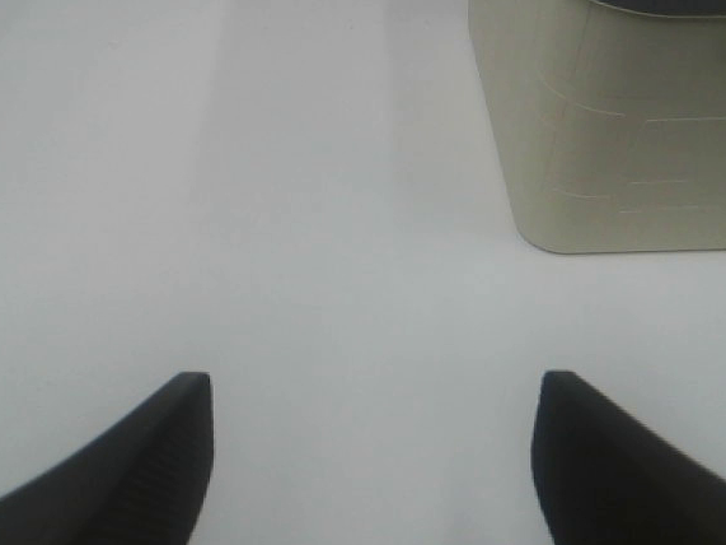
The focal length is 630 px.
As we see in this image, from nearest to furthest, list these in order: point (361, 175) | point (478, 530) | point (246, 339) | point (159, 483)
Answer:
point (159, 483) < point (478, 530) < point (246, 339) < point (361, 175)

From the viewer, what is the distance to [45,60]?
58.4 cm

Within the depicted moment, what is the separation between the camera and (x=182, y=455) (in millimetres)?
103

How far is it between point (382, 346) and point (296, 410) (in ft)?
0.215

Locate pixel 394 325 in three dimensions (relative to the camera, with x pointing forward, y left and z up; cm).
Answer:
(40.7, -2.0, -3.4)

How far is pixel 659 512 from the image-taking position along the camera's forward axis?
76 mm

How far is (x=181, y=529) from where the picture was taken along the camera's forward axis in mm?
105

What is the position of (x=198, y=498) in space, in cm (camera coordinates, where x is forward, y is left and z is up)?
(11.4, 2.9, -3.9)

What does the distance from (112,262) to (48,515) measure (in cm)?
39.3

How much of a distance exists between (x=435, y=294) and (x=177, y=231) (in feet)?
0.622

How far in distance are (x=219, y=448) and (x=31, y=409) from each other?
0.114 meters

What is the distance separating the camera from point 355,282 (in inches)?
16.87

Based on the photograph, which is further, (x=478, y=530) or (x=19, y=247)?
(x=19, y=247)

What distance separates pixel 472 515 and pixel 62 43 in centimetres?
54.9

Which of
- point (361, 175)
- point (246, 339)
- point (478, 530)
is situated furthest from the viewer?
point (361, 175)

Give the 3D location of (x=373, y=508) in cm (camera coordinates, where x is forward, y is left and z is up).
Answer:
(33.8, -0.5, -12.3)

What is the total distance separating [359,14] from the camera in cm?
63.2

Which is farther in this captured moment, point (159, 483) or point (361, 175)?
point (361, 175)

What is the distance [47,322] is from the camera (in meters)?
0.411

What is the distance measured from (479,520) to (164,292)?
241 mm

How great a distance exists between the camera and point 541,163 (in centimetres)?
39.4

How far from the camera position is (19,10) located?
0.636m

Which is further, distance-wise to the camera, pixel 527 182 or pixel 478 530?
pixel 527 182
